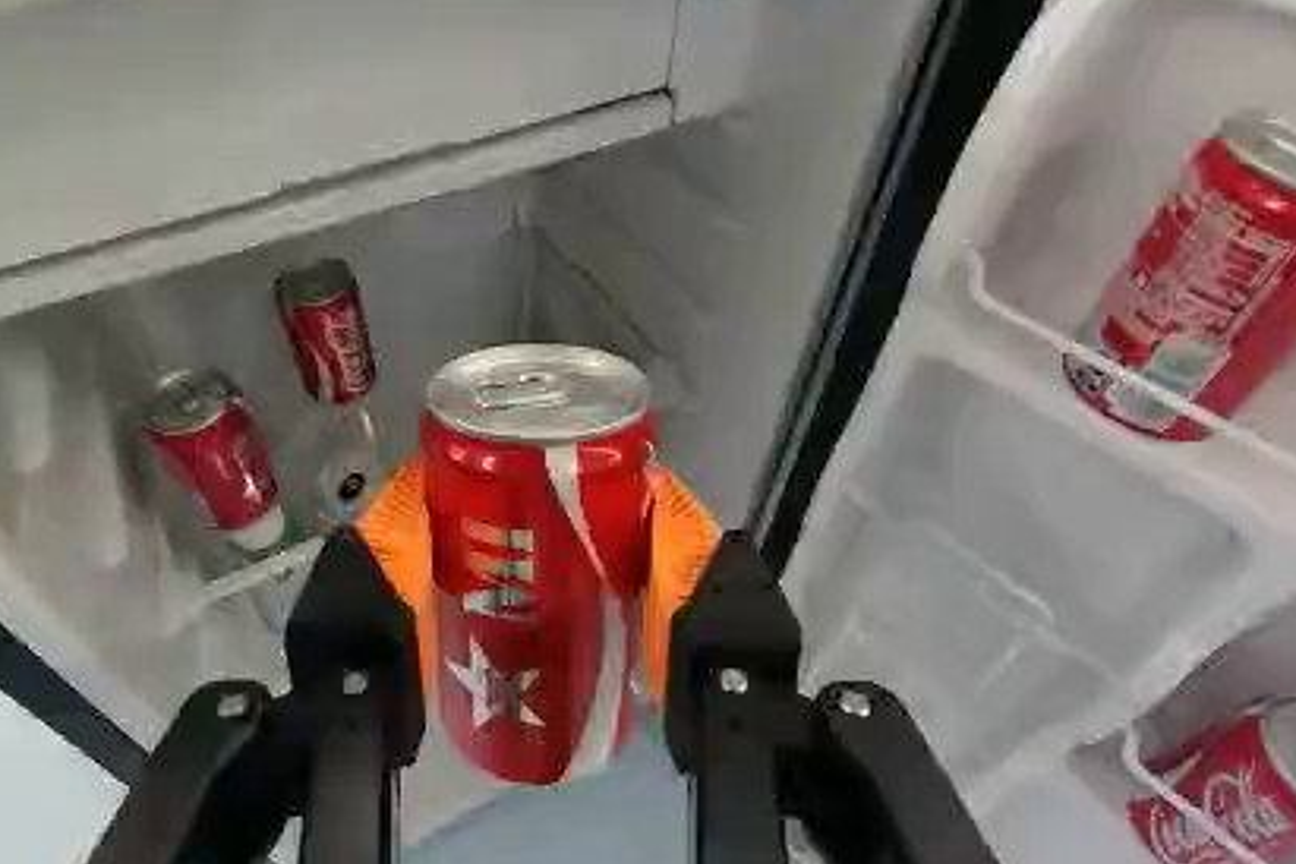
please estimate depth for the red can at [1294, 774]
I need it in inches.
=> about 11.6 in
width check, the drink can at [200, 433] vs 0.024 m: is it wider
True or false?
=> true
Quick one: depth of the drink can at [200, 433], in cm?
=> about 43.7 cm
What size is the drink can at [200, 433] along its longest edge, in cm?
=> about 12.8 cm
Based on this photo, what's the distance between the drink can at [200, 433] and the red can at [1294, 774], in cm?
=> about 53.6 cm
